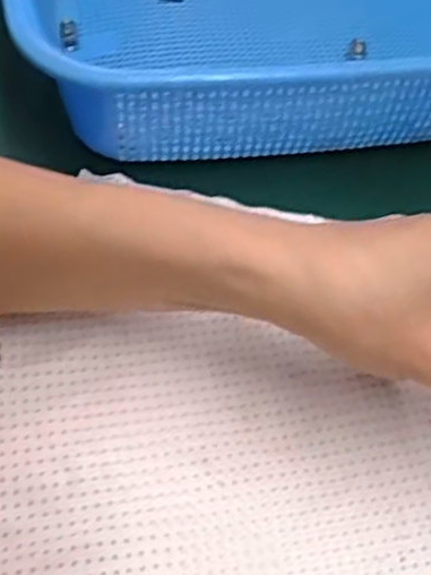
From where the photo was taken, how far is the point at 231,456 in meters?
0.30

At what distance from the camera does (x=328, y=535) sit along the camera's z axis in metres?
0.28

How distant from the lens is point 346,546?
11.13 inches

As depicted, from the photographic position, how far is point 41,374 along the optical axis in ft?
1.02

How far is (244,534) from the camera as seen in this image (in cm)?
28.3

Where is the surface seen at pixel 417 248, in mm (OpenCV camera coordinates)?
(64, -12, 241)

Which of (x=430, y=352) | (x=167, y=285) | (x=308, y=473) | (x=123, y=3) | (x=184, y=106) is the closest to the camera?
(x=430, y=352)

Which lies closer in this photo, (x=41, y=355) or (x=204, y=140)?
(x=41, y=355)

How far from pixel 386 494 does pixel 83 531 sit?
11.2 cm

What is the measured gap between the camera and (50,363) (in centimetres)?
31.5

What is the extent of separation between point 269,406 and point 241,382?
0.02 metres

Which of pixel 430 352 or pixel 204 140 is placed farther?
pixel 204 140

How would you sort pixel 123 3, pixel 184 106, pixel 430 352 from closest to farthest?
1. pixel 430 352
2. pixel 184 106
3. pixel 123 3

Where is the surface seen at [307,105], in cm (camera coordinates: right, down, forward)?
(4.1, -8.1, 34.1)

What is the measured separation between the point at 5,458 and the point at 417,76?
9.12 inches

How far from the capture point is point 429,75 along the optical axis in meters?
0.34

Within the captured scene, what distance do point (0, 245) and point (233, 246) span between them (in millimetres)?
82

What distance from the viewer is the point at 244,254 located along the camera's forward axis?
0.25 metres

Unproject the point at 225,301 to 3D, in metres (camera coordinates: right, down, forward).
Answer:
(0.004, 0.005, 0.258)

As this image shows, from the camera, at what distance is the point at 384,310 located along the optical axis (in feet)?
0.78

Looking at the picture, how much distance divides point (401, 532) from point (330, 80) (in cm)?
18.5

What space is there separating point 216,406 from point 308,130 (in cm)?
13.6

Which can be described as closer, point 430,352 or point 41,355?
point 430,352
